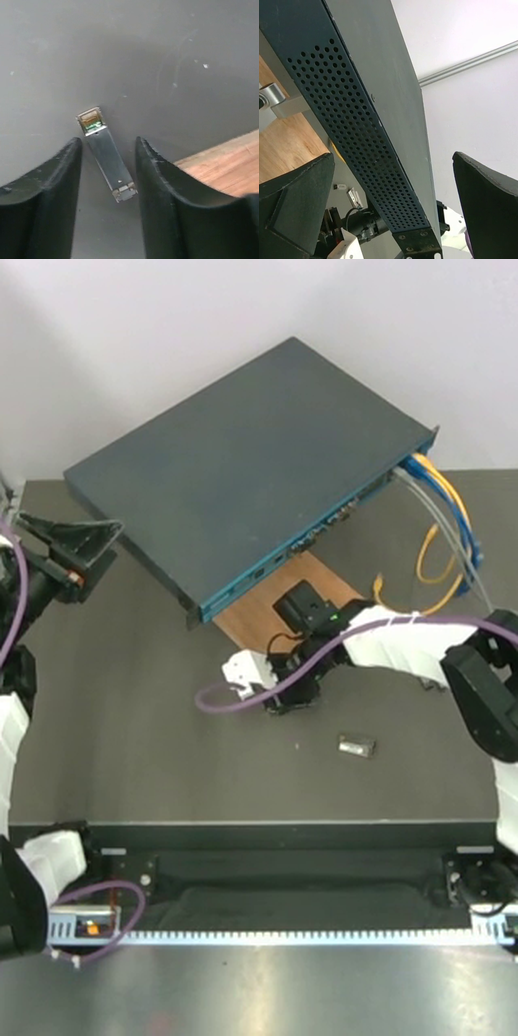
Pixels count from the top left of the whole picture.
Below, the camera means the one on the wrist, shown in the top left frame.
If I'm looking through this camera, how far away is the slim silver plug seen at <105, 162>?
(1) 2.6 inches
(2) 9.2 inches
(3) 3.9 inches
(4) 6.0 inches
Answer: 4
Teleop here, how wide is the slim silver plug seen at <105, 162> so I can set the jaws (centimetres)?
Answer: 1.4 centimetres
